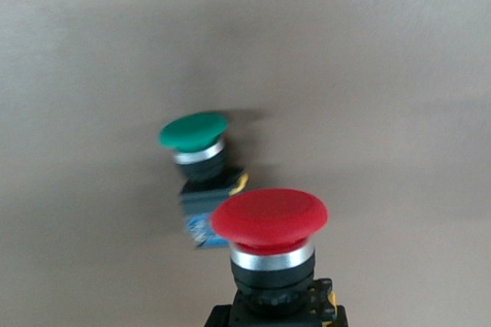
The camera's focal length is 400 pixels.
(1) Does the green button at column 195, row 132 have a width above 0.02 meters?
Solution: Yes.
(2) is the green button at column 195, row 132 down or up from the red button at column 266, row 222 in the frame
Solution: Up.
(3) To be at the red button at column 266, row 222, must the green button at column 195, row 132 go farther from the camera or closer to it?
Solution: Closer.
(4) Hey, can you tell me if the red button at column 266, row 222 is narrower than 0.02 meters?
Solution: No.
